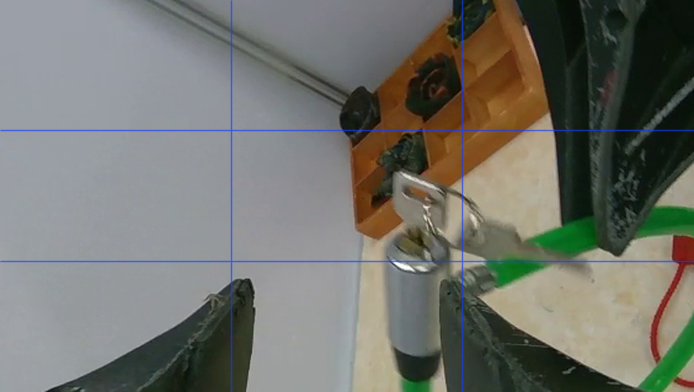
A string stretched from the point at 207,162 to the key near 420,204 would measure 703 mm.
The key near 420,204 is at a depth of 158 mm.
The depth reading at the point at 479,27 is 774 mm.
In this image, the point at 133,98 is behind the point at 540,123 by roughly 111 mm.
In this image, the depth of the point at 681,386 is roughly 433 mm.
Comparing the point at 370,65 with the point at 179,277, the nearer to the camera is the point at 179,277.
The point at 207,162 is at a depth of 818 mm.
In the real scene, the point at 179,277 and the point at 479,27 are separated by 551 mm, point to point.
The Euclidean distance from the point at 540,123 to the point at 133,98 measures 570 mm.
